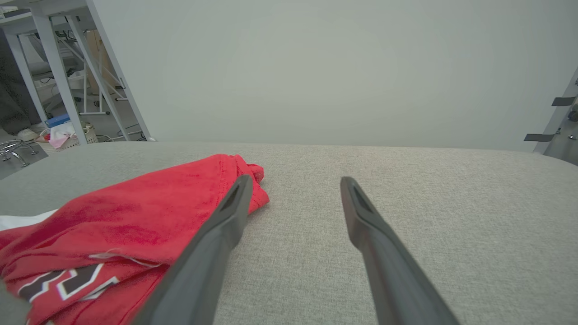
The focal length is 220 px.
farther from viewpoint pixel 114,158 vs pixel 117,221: pixel 114,158
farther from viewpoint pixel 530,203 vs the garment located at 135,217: pixel 530,203
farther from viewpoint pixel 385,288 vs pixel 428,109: pixel 428,109
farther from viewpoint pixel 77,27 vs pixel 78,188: pixel 77,27
